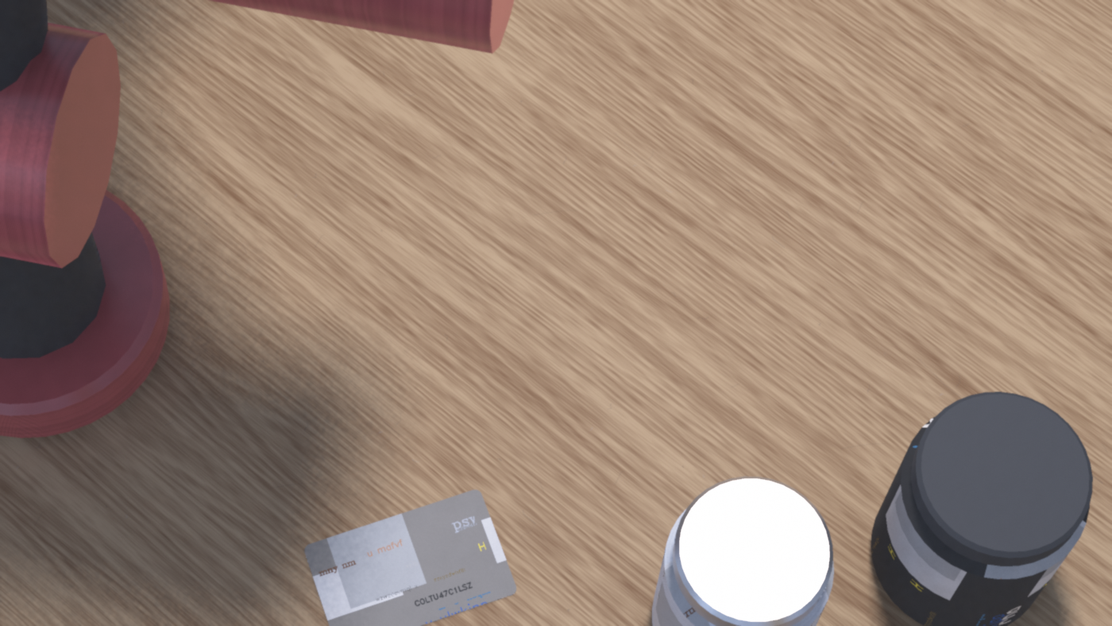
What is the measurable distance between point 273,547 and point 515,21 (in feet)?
1.006

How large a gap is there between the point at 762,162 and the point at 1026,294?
0.478 feet

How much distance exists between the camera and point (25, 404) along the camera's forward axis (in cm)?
103.0

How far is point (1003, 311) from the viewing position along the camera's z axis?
1.105 metres

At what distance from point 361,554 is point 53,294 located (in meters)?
0.183

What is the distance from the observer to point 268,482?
105.4 cm

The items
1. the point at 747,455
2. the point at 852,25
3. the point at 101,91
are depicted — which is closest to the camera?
the point at 101,91

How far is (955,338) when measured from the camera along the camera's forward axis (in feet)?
3.601

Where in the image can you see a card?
(412, 566)

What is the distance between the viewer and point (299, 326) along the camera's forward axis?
3.572 ft

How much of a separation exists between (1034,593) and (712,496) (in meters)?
0.158

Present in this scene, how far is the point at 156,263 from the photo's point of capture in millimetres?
1064

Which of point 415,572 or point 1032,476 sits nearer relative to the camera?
point 1032,476

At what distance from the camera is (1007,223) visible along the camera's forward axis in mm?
1125

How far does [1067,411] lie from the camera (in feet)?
3.554

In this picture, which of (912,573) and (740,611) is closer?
(740,611)

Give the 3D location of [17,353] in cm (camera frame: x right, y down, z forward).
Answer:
(-24.6, 1.8, 103.4)

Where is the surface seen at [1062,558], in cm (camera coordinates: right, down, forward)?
(21.5, 10.4, 96.0)
